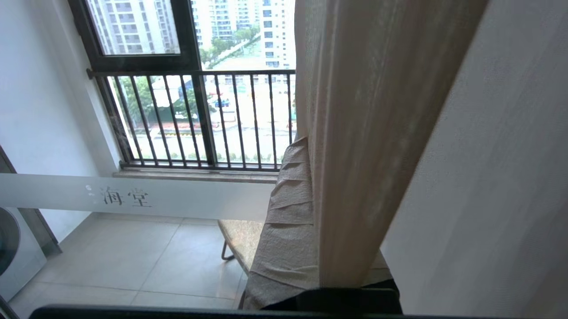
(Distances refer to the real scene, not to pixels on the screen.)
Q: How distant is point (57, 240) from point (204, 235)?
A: 3 ft.
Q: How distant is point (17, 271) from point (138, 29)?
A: 5 ft.
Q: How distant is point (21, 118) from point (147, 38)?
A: 3 ft.
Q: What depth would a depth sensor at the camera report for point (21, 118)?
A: 5 ft.
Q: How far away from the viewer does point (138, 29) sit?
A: 6 ft.
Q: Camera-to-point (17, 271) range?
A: 5 ft.
